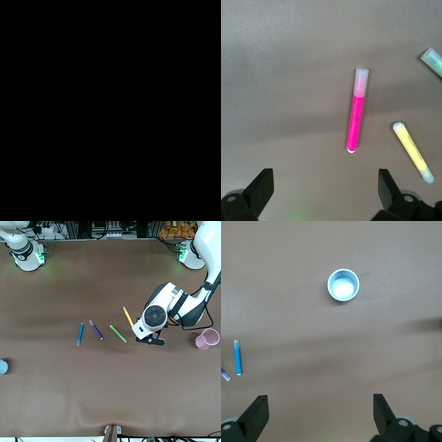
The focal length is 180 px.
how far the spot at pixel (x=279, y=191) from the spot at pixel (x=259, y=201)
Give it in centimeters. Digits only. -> 26.7
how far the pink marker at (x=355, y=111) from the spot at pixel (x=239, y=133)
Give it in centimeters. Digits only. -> 20.1
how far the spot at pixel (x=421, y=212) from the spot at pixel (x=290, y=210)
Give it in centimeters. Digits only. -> 36.9
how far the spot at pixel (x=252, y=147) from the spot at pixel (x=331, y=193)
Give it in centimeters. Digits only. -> 17.6
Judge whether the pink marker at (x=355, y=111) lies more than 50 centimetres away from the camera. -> nope
